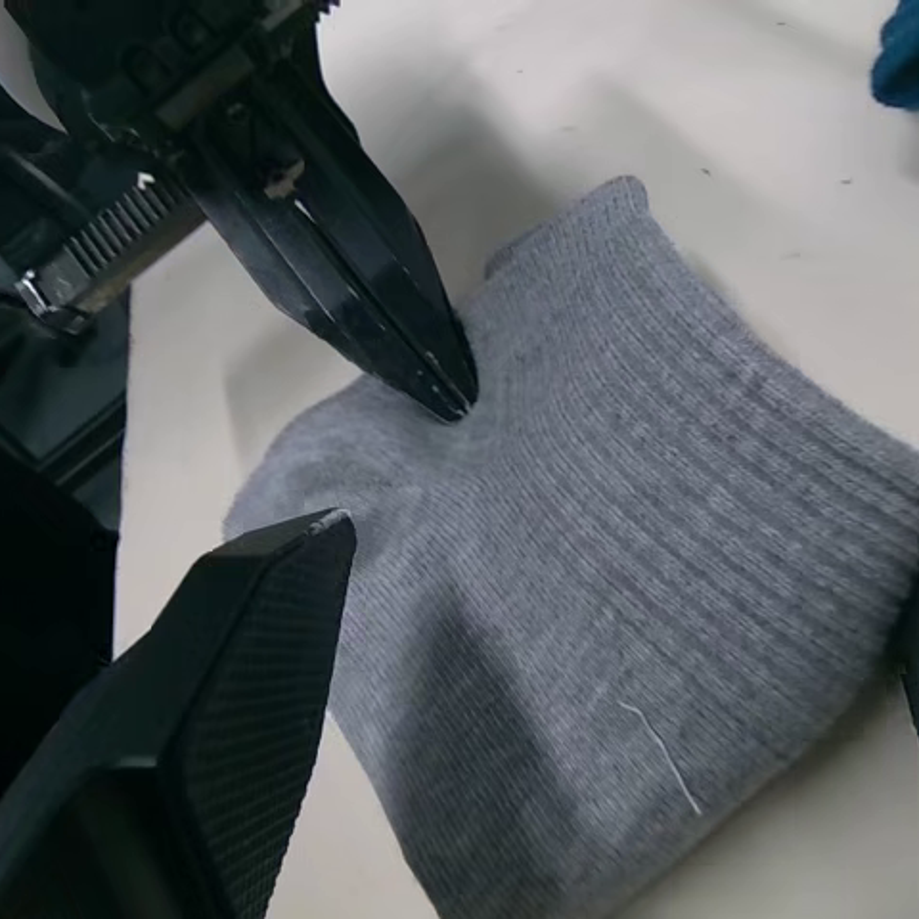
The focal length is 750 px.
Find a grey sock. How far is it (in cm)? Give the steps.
Location: (632, 579)
Opposite edges: (354, 748), (804, 379)
Span in the image = sqrt((804 - 354)^2 + (748 - 379)^2) = 582 px
True span: about 7.8 cm
Distance = focal length * true span / span in the image = 750 * 7.8 / 582 = 10.1 cm
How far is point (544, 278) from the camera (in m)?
0.131
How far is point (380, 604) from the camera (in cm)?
11.3
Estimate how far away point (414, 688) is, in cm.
10.5
